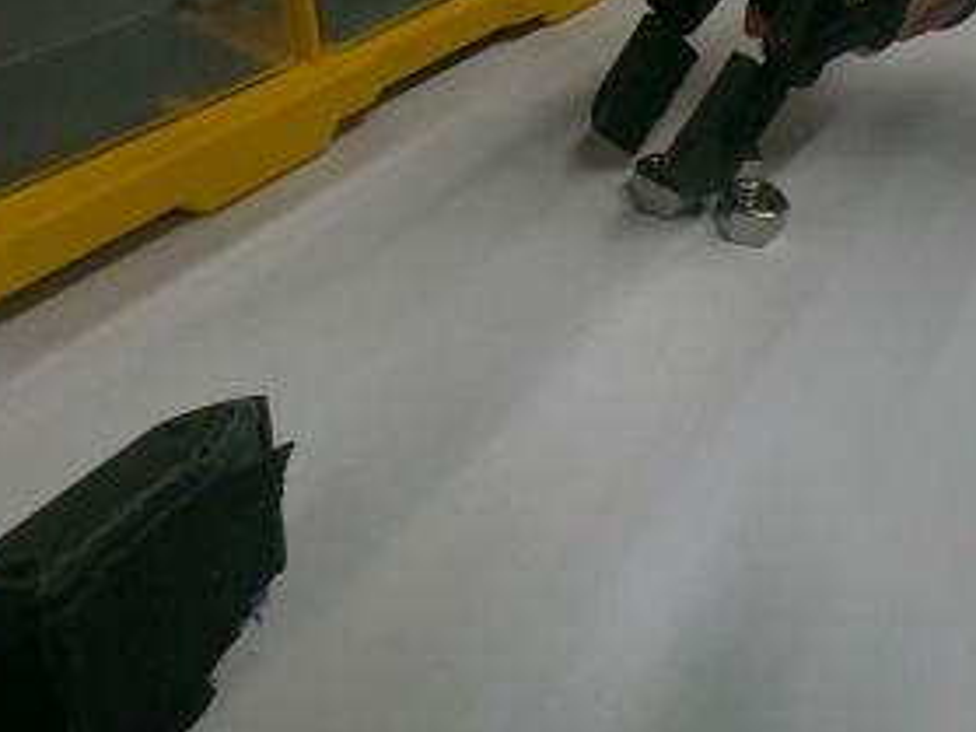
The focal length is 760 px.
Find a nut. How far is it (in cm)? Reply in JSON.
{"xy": [753, 208], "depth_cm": 24.4}
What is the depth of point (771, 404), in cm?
20.6
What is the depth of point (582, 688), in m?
0.15
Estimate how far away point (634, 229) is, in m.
0.25
